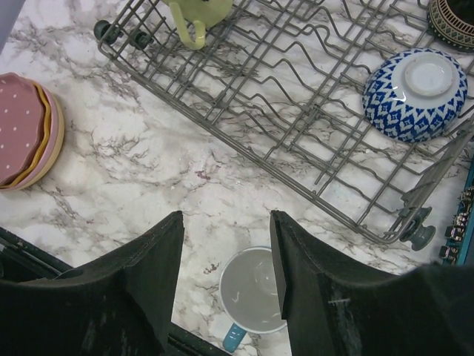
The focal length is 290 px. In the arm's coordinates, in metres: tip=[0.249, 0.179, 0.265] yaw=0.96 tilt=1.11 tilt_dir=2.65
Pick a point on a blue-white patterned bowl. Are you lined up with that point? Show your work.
Blue-white patterned bowl: at (415, 94)
Where the gripper would land if lowered vertically: (283, 235)
Error right in the picture: about 0.162 m
Error up in the picture: about 0.147 m
Picture right, in the arm's axes = (cos(yaw), sin(yaw)) = (cos(0.96), sin(0.96)) = (0.574, 0.819)
Picture up, in the arm's axes = (-sin(yaw), cos(yaw)) = (-0.819, 0.574)
Move = error right * picture right + error up * picture up = 0.162 * (0.574, 0.819) + 0.147 * (-0.819, 0.574) = (-0.027, 0.217) m
Goal = tip + move = (0.249, 0.179) + (-0.027, 0.217) = (0.222, 0.396) m
Length of the move = sqrt((-0.027)^2 + 0.217^2) = 0.219 m
Lined up (within 0.02 m)? 0.219 >= 0.02, so no
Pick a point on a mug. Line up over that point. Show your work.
Mug: at (239, 283)
Where the gripper would land if lowered vertically: (283, 235)
Error right in the picture: about -0.040 m
Error up in the picture: about -0.053 m
Picture right, in the arm's axes = (cos(yaw), sin(yaw)) = (cos(0.96), sin(0.96)) = (0.574, 0.819)
Picture up, in the arm's axes = (-sin(yaw), cos(yaw)) = (-0.819, 0.574)
Move = error right * picture right + error up * picture up = -0.040 * (0.574, 0.819) + (-0.053) * (-0.819, 0.574) = (0.020, -0.063) m
Goal = tip + move = (0.249, 0.179) + (0.020, -0.063) = (0.269, 0.116) m
Length of the move = sqrt(0.020^2 + (-0.063)^2) = 0.066 m
Already lined up (within 0.02 m)? 0.066 >= 0.02, so no
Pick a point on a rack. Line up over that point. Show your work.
Rack: at (274, 85)
Where the gripper would land if lowered vertically: (283, 235)
Error right in the picture: about -0.001 m
Error up in the picture: about 0.216 m
Picture right, in the arm's axes = (cos(yaw), sin(yaw)) = (cos(0.96), sin(0.96)) = (0.574, 0.819)
Picture up, in the arm's axes = (-sin(yaw), cos(yaw)) = (-0.819, 0.574)
Move = error right * picture right + error up * picture up = -0.001 * (0.574, 0.819) + 0.216 * (-0.819, 0.574) = (-0.177, 0.123) m
Goal = tip + move = (0.249, 0.179) + (-0.177, 0.123) = (0.072, 0.302) m
Length of the move = sqrt((-0.177)^2 + 0.123^2) = 0.216 m
Already lined up (within 0.02 m)? 0.216 >= 0.02, so no
